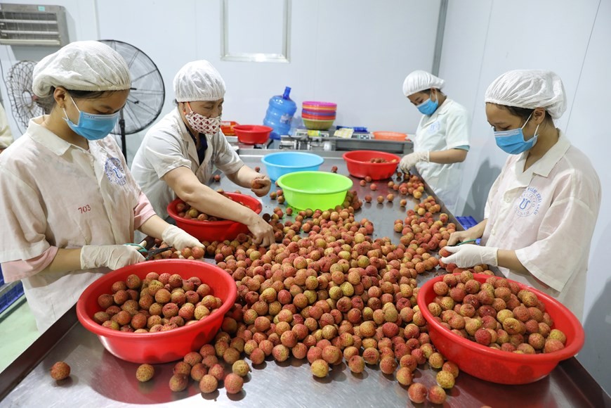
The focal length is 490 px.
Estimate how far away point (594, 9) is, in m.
2.01
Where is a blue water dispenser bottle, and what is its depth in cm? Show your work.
Position in the image: (280, 114)
Edges: (274, 138), (286, 86)
Size in pixels = √((286 - 274)² + (138 - 86)²) = 53 px
Real size ≈ 42.4 cm
Distance from the camera = focal length · real size / size in pixels = 490 · 42.4 / 53 = 392.0 cm
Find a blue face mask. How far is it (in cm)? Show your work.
Position in the image: (93, 124)
Edges: (64, 119), (114, 125)
Size in pixels = √((114 - 64)² + (125 - 119)²) = 50 px
Real size ≈ 14.1 cm
Distance from the camera = focal length · real size / size in pixels = 490 · 14.1 / 50 = 138.2 cm
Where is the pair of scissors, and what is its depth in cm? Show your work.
Position in the image: (147, 251)
Edges: (125, 244), (172, 248)
Size in pixels = √((172 - 125)² + (248 - 244)²) = 47 px
Real size ≈ 14.3 cm
Distance from the camera = focal length · real size / size in pixels = 490 · 14.3 / 47 = 149.1 cm
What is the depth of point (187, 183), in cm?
172.9
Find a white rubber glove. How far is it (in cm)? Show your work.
Position in the image: (109, 256)
Edges: (81, 257), (142, 256)
Size in pixels = √((142 - 81)² + (257 - 256)²) = 61 px
Real size ≈ 17.2 cm
Distance from the camera = focal length · real size / size in pixels = 490 · 17.2 / 61 = 138.2 cm
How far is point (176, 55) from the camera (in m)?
3.94
